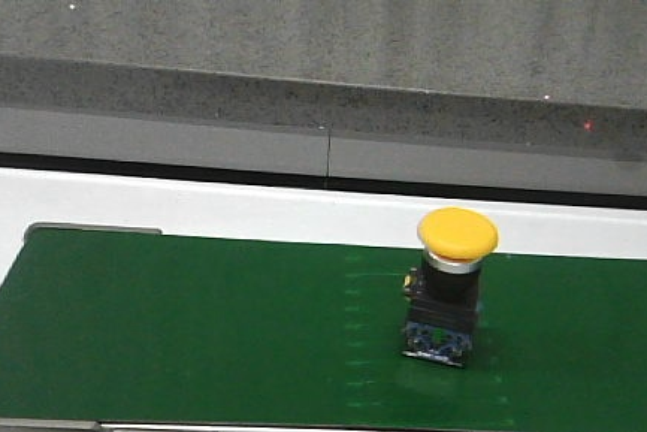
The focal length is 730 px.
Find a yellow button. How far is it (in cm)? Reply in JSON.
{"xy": [456, 235], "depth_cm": 33.7}
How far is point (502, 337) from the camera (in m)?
0.402
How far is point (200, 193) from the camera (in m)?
0.613
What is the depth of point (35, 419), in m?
0.331
